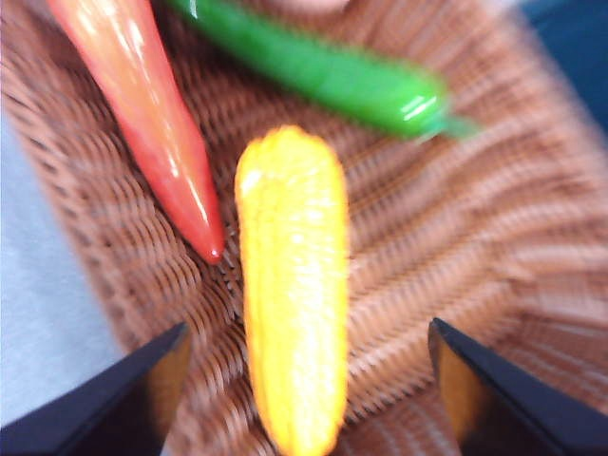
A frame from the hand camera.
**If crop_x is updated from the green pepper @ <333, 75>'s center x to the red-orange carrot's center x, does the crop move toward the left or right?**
left

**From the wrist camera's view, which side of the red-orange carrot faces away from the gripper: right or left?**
left

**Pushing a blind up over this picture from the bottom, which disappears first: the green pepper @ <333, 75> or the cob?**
the cob

